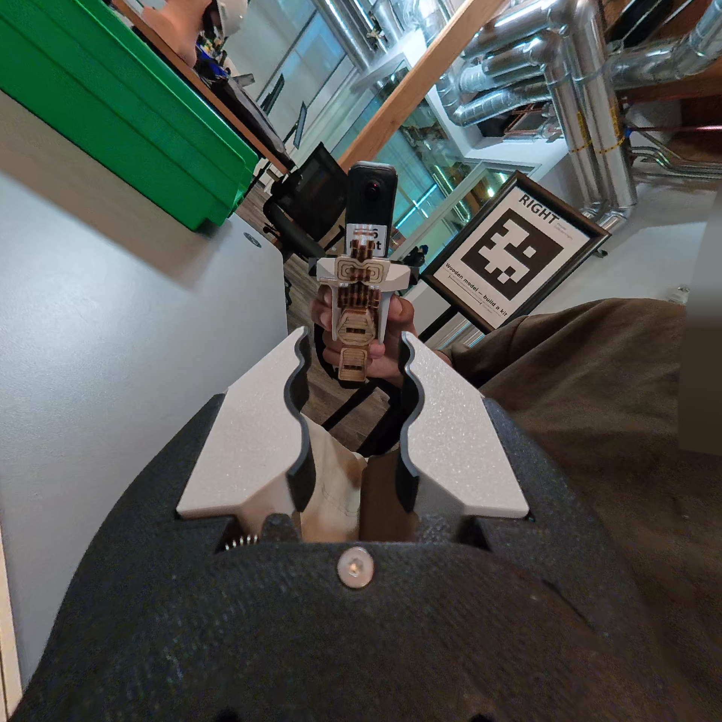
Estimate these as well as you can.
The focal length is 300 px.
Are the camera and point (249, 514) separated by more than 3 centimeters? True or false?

True.

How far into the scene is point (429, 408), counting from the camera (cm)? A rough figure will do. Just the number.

9

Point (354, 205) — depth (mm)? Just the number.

282

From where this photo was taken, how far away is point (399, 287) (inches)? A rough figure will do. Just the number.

8

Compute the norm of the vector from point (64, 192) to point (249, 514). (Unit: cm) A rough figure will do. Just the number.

31

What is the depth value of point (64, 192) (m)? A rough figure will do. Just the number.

0.23

